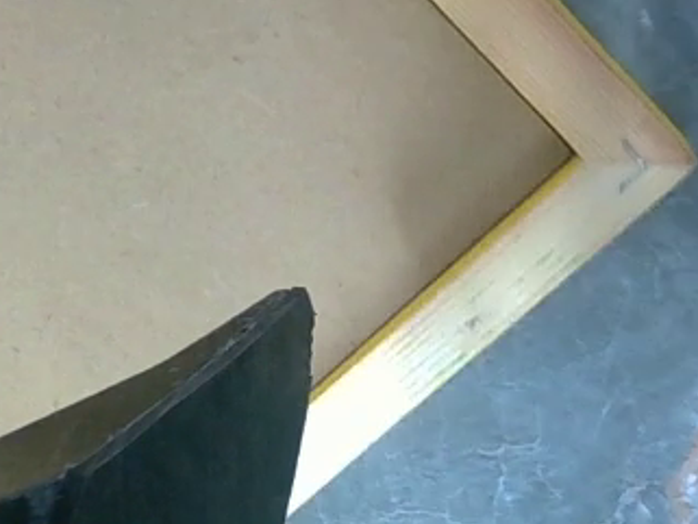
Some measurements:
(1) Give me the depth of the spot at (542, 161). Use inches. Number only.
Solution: 7.3
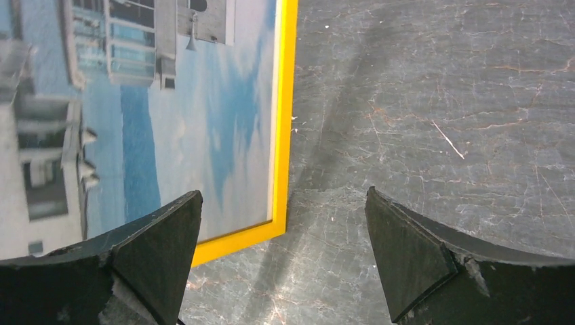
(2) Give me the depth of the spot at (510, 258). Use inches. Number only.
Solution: 2.5
